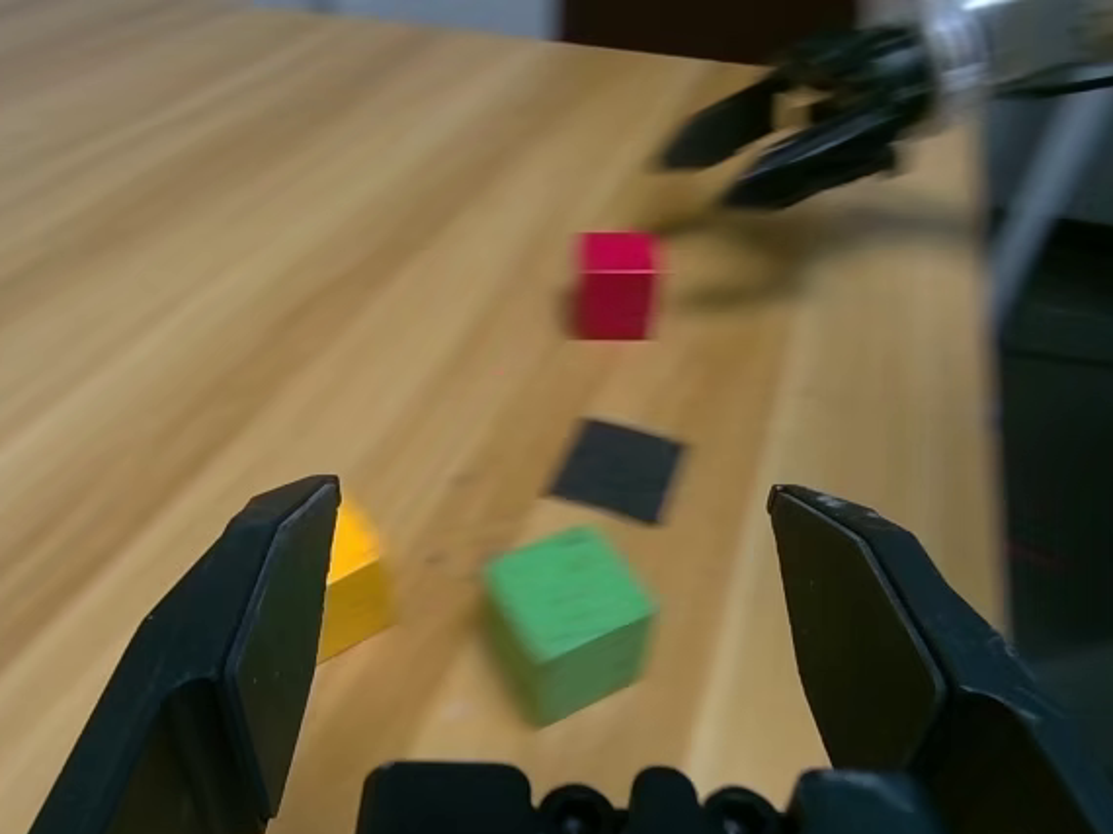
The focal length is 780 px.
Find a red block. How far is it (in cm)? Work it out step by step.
Position in the image: (614, 303)
Edges: (615, 233), (615, 338)
Apparent span = 338 - 233 = 105 px
True span ≈ 5.1 cm
Depth = focal length × true span / apparent span = 780 × 5.1 / 105 = 37.9 cm
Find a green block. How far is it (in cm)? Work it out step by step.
Position in the image: (571, 610)
Edges: (531, 545), (607, 693)
Apparent span = √((607 - 531)² + (693 - 545)²) = 166 px
True span ≈ 5.1 cm
Depth = focal length × true span / apparent span = 780 × 5.1 / 166 = 24.0 cm
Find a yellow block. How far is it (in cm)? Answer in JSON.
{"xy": [358, 590], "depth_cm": 24.0}
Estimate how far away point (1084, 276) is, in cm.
191.5
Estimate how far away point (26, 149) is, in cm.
57.4
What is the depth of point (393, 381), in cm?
36.9
